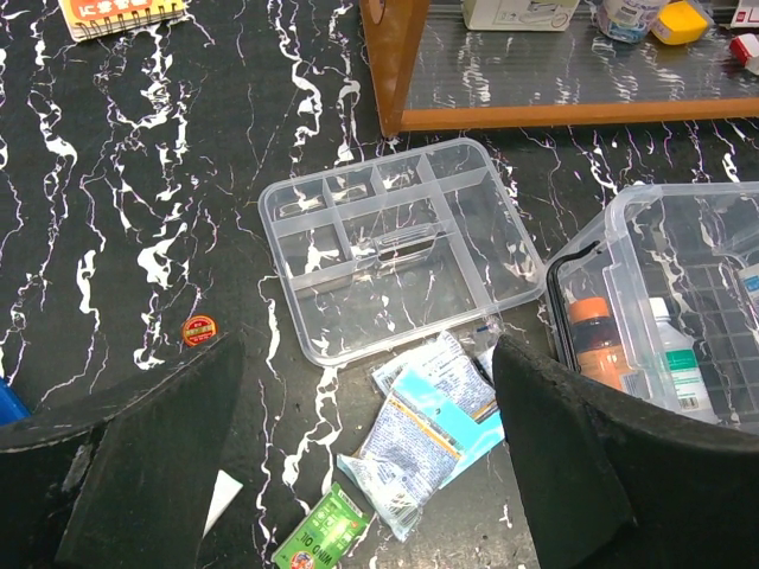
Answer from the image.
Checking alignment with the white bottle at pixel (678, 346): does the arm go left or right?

right

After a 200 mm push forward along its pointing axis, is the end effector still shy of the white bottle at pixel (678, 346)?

no

